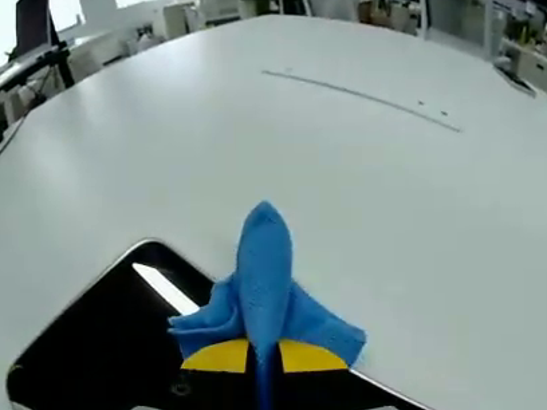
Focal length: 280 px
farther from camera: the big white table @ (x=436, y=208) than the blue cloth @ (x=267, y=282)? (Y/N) Y
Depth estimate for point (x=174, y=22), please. 348.2 cm
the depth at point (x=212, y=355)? 8.9 cm
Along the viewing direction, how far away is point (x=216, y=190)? 21.2 cm
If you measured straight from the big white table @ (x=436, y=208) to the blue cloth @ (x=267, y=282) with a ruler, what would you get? 15.3 cm
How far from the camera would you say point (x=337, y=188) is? 20.9 cm
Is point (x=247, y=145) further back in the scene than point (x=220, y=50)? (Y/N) N
